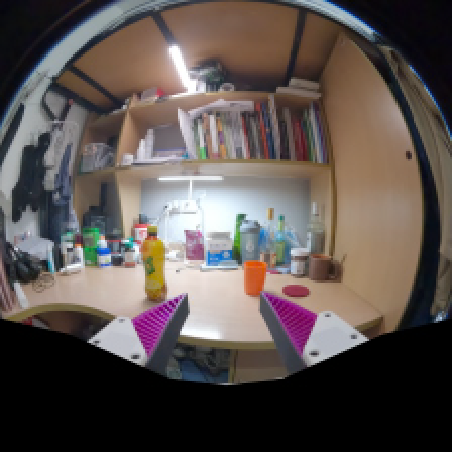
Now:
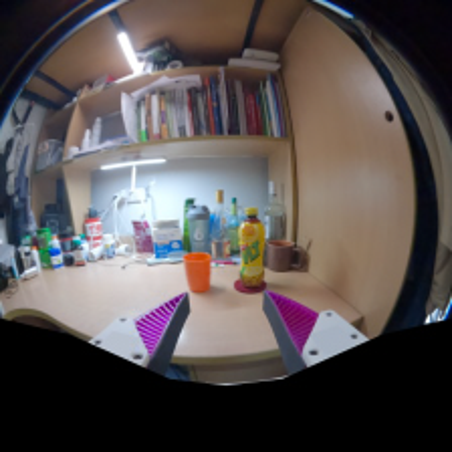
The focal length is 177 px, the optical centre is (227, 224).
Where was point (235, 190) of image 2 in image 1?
[280, 208]
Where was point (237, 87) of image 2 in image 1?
[285, 115]
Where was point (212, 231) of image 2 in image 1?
[262, 243]
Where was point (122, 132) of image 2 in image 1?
[173, 145]
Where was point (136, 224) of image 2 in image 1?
[187, 233]
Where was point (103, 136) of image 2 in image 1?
[157, 147]
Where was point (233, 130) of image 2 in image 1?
[284, 155]
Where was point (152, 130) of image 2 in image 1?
[211, 149]
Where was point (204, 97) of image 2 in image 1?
[257, 122]
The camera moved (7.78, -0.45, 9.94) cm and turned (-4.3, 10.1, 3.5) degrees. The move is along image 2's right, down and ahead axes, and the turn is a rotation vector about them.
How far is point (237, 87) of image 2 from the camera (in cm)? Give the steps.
Same point in image 1: (285, 115)
Lens distortion: too large to triangulate
Estimated depth ≈ 54.6 cm
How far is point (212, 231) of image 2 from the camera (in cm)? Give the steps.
Same point in image 1: (262, 243)
Lens distortion: small
With the camera's turn undone = (262, 243) rotated by (4.3, -10.1, -3.5) degrees = (231, 228)
Disparity in x = 231 − 212 = 19 px
Pixels from centre = 231 − 227 = 4 px
Depth = (focal length × move right − pixels from centre × move ahead) ÷ disparity = (177 × 7.78 − 4 × 9.94) ÷ 19 = (1377.06 − 39.76) ÷ 19 = 1337.3 ÷ 19 = 70.4 cm
